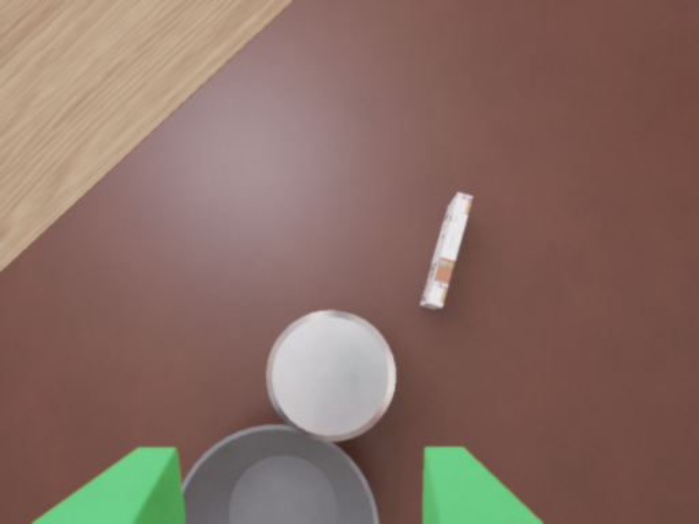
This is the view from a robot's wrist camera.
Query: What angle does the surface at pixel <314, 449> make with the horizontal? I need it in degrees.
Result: approximately 57 degrees
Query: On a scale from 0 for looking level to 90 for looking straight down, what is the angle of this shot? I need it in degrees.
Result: approximately 84 degrees
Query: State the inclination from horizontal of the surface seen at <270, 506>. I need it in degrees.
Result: approximately 0 degrees
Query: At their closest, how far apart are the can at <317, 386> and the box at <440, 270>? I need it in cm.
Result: approximately 4 centimetres
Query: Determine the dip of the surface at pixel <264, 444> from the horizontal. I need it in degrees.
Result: approximately 55 degrees
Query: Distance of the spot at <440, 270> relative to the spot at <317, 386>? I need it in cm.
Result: approximately 12 centimetres
